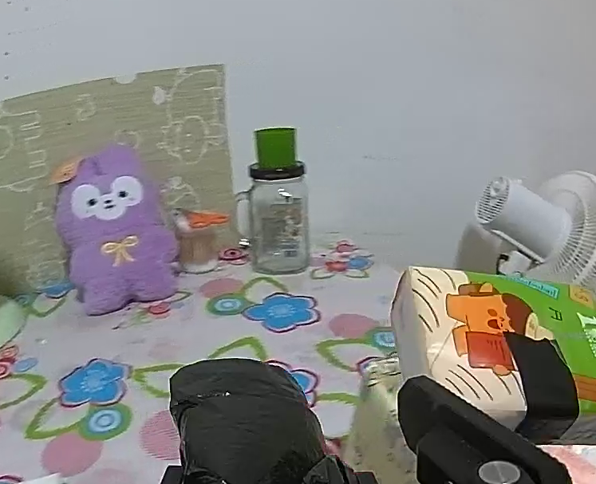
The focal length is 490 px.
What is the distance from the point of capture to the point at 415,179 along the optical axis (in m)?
0.867

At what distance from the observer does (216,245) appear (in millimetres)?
683

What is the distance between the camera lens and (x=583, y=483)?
257mm

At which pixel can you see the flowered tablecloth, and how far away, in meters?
(101, 435), 0.356 meters

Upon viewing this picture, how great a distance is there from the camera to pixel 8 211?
0.617 metres

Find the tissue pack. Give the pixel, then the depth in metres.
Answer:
(492, 340), 0.121 metres

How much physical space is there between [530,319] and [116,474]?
0.311 metres

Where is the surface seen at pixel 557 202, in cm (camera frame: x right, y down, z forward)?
(47.2, -9.5, 81.7)

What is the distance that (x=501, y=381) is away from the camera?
0.368 feet

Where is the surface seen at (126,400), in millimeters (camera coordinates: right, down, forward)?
(-153, 137, 401)

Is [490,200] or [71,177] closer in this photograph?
[71,177]

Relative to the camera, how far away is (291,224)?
0.635 meters

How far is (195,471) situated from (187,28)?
679 mm

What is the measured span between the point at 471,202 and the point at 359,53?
36.8cm

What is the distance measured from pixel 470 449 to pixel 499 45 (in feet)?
3.131

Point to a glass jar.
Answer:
(281, 220)

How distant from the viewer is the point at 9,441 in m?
0.346

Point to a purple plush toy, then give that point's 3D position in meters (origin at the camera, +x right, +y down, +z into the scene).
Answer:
(117, 236), at (-0.216, -0.013, 0.570)

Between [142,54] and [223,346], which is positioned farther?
[142,54]

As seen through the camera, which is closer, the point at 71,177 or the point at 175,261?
the point at 71,177

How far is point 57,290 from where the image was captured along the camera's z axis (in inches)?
25.45
